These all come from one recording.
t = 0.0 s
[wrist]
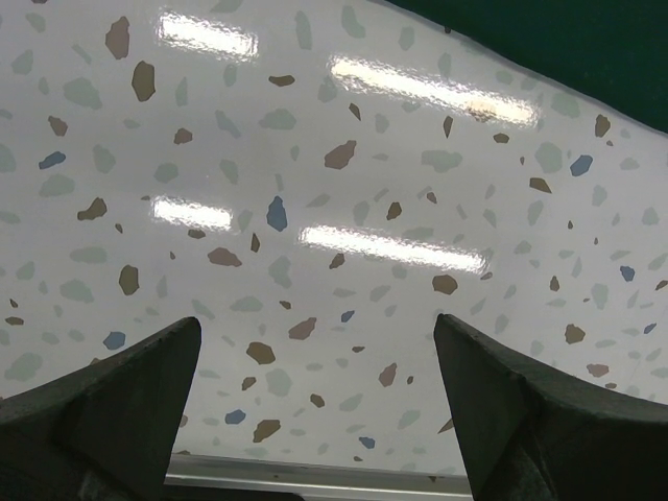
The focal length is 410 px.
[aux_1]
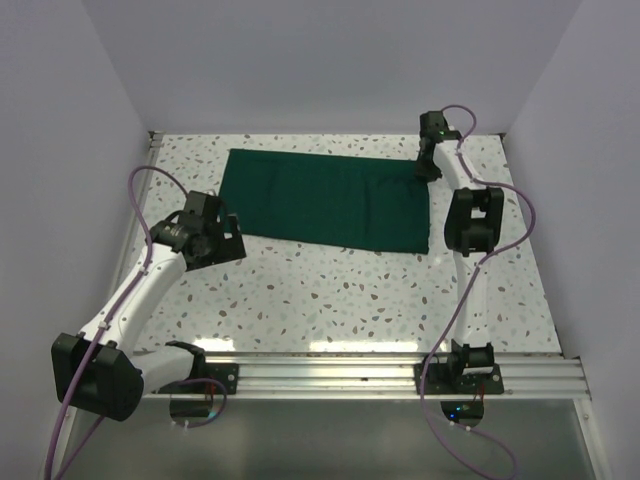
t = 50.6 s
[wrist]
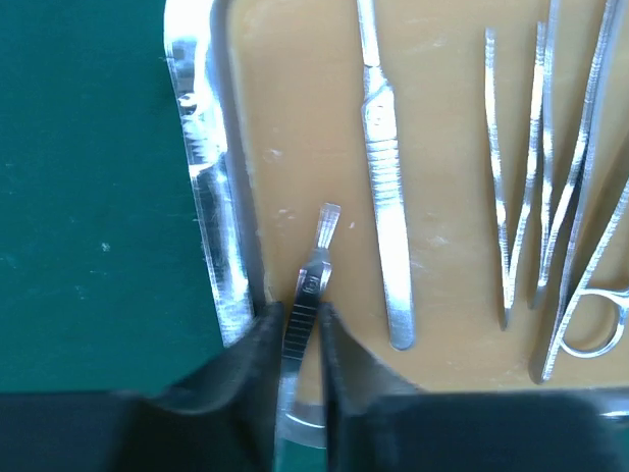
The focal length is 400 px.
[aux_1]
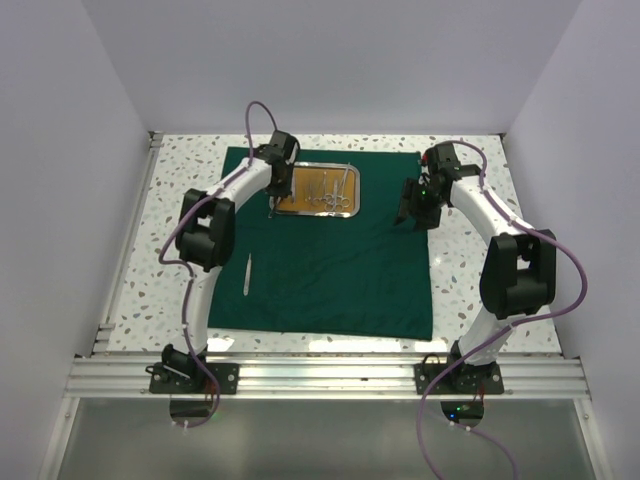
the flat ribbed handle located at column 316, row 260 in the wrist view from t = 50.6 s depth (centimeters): 14
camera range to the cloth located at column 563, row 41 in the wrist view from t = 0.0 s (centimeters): 23
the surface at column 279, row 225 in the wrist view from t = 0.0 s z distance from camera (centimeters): 26
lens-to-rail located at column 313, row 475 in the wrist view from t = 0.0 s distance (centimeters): 32
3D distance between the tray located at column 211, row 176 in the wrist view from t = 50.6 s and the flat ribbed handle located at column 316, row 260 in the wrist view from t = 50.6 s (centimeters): 5
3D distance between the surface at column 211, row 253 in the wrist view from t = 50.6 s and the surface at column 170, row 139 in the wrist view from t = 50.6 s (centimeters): 4
